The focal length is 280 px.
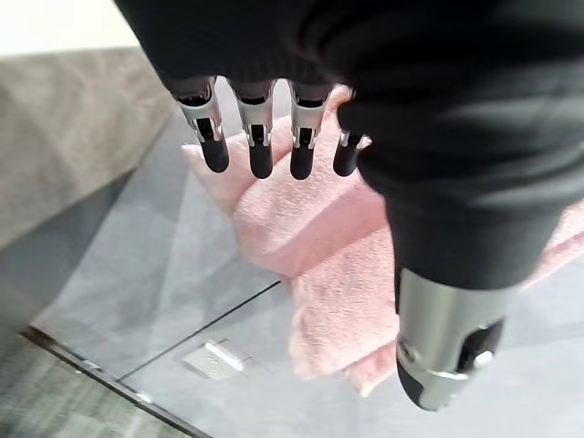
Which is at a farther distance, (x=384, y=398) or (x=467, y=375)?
(x=384, y=398)

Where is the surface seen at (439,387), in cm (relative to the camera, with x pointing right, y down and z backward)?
(4.2, 4.6, -8.6)

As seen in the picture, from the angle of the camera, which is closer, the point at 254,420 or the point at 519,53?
the point at 519,53

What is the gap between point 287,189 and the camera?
0.216 metres

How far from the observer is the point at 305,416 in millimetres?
548

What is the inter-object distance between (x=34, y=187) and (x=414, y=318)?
206mm

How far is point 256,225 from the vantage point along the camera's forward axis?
0.244 m

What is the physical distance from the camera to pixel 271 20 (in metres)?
0.053

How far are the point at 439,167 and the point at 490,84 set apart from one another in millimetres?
14

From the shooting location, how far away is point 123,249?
0.379 m

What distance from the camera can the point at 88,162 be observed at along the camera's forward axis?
0.637 ft

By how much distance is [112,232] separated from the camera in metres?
0.363

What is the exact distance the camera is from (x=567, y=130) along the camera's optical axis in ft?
0.138

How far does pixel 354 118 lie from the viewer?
0.060 meters

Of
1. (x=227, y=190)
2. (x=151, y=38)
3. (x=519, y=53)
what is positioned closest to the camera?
(x=519, y=53)

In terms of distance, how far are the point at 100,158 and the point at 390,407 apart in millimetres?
523

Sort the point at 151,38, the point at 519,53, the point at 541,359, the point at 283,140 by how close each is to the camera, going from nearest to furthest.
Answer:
the point at 519,53 → the point at 151,38 → the point at 283,140 → the point at 541,359

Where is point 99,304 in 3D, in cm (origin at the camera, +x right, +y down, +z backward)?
(-32.4, 11.2, -46.6)

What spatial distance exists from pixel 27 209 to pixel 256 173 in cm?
14.6

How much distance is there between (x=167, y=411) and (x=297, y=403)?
346 millimetres

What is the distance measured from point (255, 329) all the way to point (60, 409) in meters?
0.546

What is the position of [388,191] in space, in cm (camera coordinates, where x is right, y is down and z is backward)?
(2.0, -1.0, -6.2)
